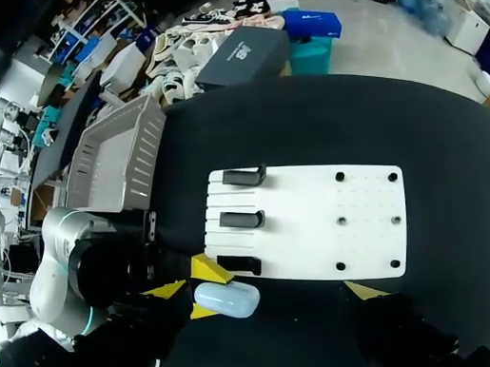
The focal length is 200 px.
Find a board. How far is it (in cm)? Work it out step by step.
Pixel: (308, 221)
Endpoints: (305, 165), (305, 279)
Apparent size = 279 - 165 = 114 px
Physical size: about 15.8 cm
Distance = focal length * physical size / apparent size = 200 * 15.8 / 114 = 27.7 cm
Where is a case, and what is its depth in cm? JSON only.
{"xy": [225, 299], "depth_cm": 14.6}
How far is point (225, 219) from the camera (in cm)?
26.8
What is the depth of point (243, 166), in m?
0.310
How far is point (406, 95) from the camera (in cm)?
25.7
